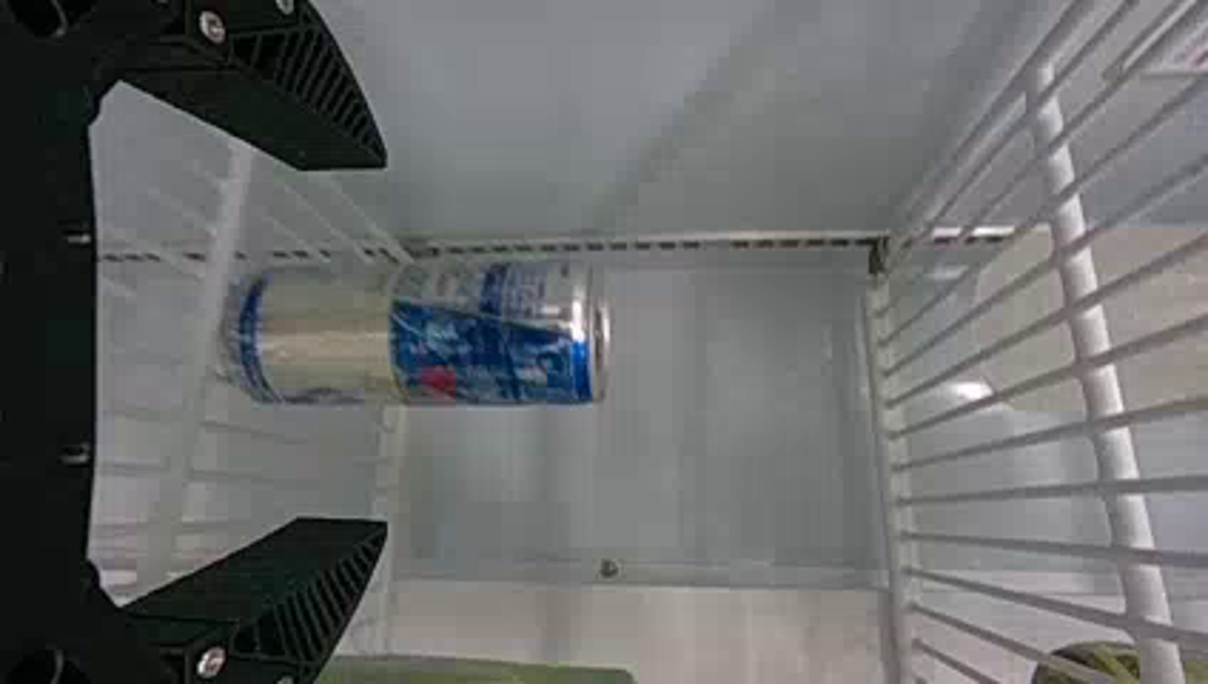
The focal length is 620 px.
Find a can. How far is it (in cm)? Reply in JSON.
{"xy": [428, 334], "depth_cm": 20.6}
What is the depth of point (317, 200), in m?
0.29
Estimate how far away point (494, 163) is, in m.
0.28
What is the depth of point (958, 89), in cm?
23.0
